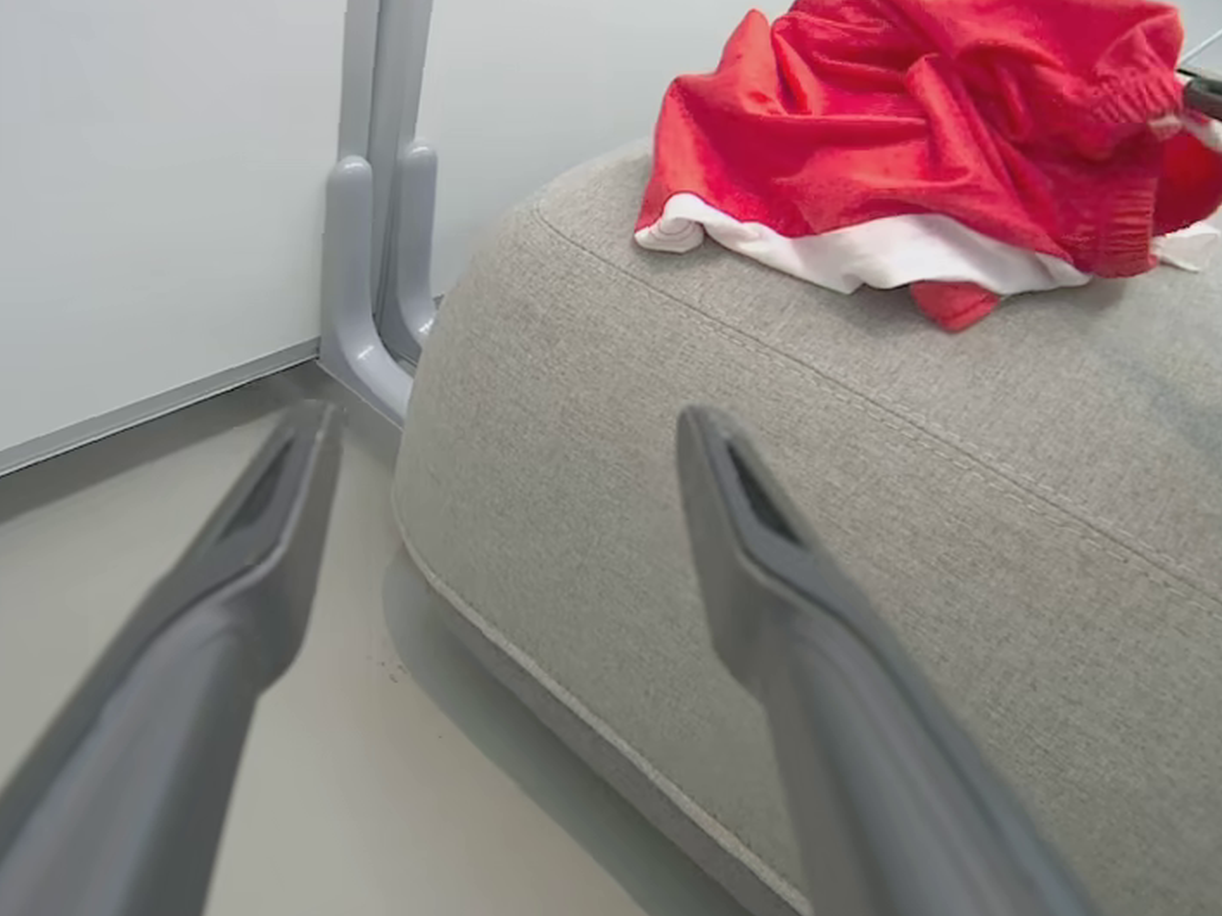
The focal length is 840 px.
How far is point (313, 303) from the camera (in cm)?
69.3
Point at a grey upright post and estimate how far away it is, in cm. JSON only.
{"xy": [388, 137], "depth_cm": 65.6}
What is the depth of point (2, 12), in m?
0.42
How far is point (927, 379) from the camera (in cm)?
30.9
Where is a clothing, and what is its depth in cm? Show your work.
Pixel: (916, 118)
Edge pixels: (712, 69), (1220, 207)
Apparent span = sqrt((1220 - 712)^2 + (207 - 69)^2) = 526 px
True span: about 21.1 cm
Depth = focal length * true span / apparent span = 840 * 21.1 / 526 = 33.7 cm
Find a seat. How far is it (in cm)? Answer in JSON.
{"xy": [1105, 571], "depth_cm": 26.7}
